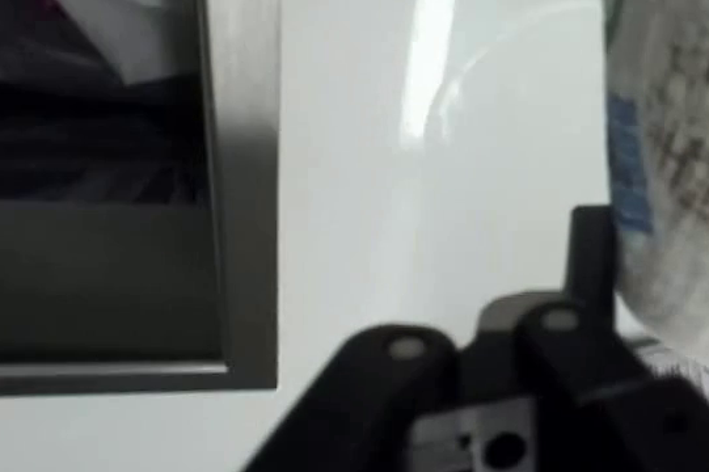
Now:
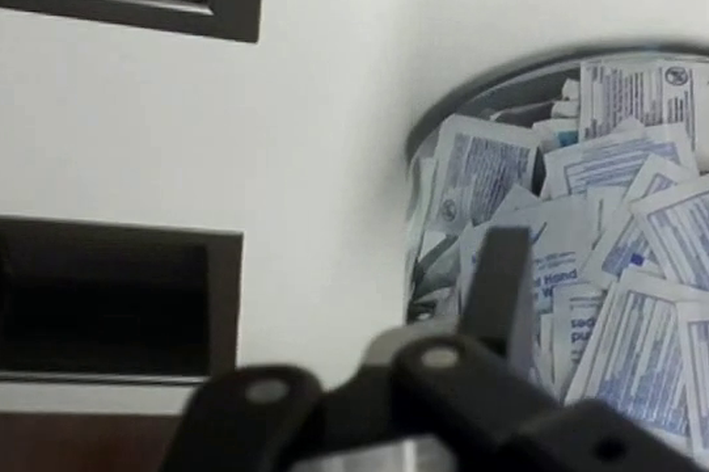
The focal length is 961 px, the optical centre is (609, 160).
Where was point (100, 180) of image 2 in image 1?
out of view
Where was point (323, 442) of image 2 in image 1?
on the gripper
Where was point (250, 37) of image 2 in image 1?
[269, 384]
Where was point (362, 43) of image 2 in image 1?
hidden
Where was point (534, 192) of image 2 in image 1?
out of view
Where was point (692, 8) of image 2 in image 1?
out of view
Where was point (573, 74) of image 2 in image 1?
hidden
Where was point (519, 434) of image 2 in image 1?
on the gripper
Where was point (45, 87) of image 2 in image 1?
[54, 460]
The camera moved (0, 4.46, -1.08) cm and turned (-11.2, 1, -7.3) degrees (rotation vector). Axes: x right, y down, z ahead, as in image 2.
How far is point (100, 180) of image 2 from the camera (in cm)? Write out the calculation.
In image 1: out of view, so can't triangulate
Estimated depth ≈ 47.2 cm
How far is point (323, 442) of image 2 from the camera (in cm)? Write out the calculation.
In image 1: it moves with the camera, so can't triangulate
Estimated depth ≈ 10.7 cm
